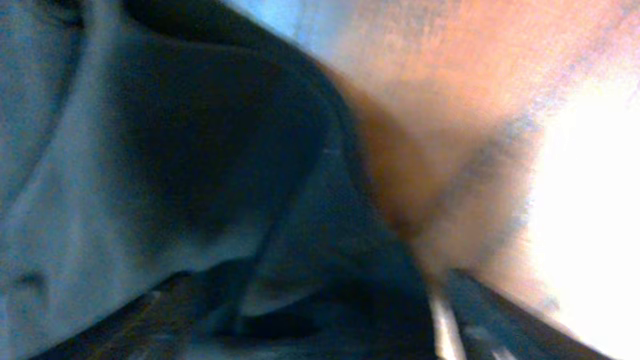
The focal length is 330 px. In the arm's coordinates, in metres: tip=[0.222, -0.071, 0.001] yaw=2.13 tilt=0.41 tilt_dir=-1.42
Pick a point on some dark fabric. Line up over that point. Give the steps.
Dark fabric: pixel (181, 164)
Going straight down, the gripper lands at: (322, 288)
Gap right in the picture: about -0.056 m
Gap up in the picture: about 0.033 m
Picture right, in the arm's axes = (cos(yaw), sin(yaw)) = (cos(2.13), sin(2.13)) = (-0.531, 0.848)
Picture up, in the arm's axes = (-sin(yaw), cos(yaw)) = (-0.848, -0.531)
Move = gap right * picture right + gap up * picture up = -0.056 * (-0.531, 0.848) + 0.033 * (-0.848, -0.531) = (0.002, -0.065) m
New position = tip + move = (0.222, -0.071) + (0.002, -0.065) = (0.224, -0.136) m
Length of the move = sqrt(0.002^2 + (-0.065)^2) = 0.065 m
Lined up already (within 0.02 m)? 0.065 >= 0.02, so no
